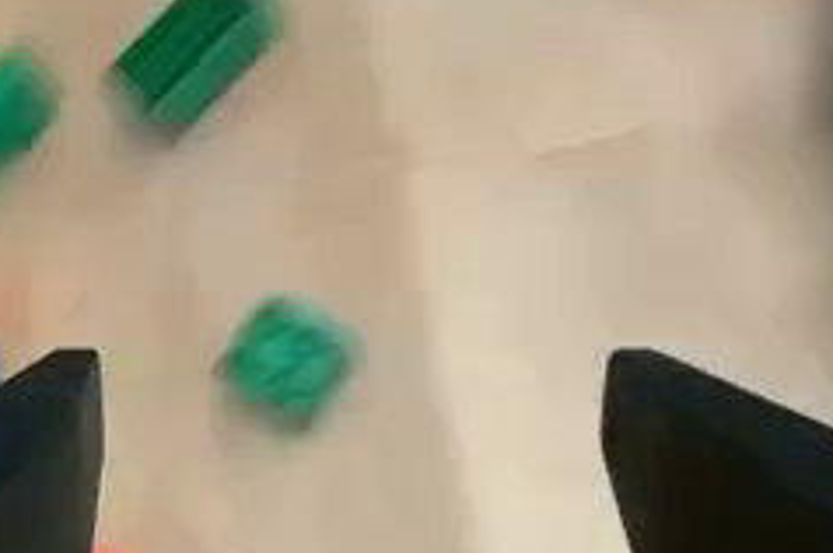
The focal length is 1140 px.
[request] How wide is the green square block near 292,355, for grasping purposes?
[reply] 3.4cm
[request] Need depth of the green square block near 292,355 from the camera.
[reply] 35.3cm
